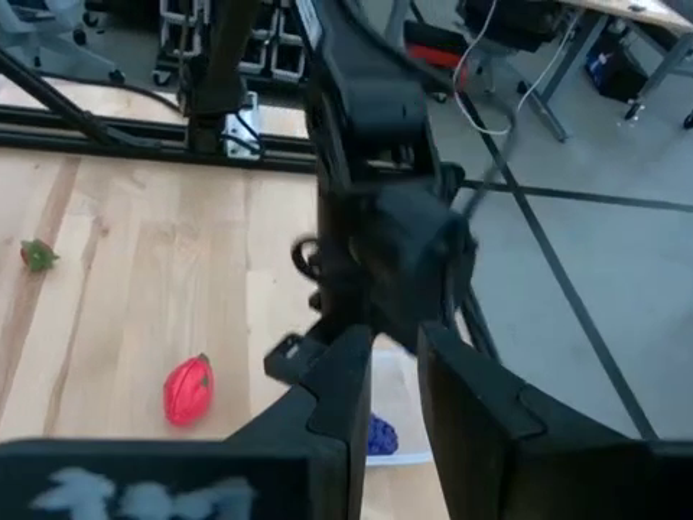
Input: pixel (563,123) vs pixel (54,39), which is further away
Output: pixel (563,123)
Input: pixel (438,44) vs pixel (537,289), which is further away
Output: pixel (438,44)
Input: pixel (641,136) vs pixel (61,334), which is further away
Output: pixel (641,136)
